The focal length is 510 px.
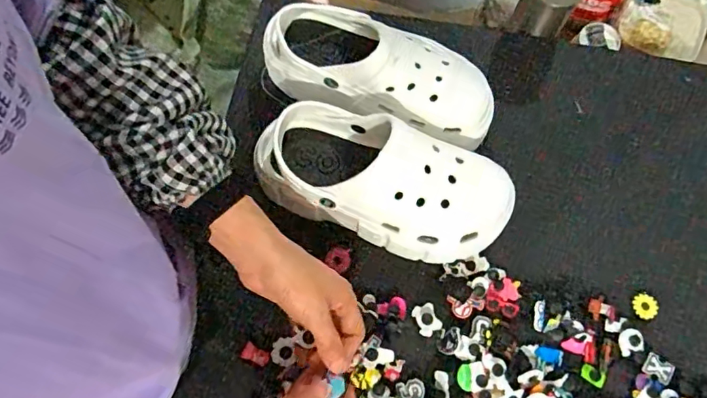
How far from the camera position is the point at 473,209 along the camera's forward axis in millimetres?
460

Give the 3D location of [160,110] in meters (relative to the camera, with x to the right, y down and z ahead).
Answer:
(-0.132, -0.061, 0.357)

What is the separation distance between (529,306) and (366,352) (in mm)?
165

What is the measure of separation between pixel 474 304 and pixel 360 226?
0.139m

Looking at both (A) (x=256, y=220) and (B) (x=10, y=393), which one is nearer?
(B) (x=10, y=393)

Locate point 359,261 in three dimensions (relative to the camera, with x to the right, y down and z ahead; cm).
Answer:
(0.6, 6.3, 52.0)

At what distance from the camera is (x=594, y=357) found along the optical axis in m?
0.485

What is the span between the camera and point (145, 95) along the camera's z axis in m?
0.366

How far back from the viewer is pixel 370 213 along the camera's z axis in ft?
1.527

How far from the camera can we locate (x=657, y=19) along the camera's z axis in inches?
24.79

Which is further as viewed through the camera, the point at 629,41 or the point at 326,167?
the point at 629,41

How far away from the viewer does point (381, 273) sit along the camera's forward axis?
0.518 metres

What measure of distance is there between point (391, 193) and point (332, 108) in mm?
103

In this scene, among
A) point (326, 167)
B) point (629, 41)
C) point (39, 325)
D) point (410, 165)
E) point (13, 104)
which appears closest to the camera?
point (13, 104)

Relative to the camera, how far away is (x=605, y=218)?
23.33 inches

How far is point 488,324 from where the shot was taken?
49.4 centimetres

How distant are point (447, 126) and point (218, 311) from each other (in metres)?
0.285

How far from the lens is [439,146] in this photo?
46.7 cm

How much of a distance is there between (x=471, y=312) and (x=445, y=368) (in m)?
0.059

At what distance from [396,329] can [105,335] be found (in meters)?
0.276

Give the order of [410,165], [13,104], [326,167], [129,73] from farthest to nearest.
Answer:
1. [326,167]
2. [410,165]
3. [129,73]
4. [13,104]

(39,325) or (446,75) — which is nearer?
(39,325)

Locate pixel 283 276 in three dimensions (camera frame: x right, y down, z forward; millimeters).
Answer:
(-52, 59, 394)
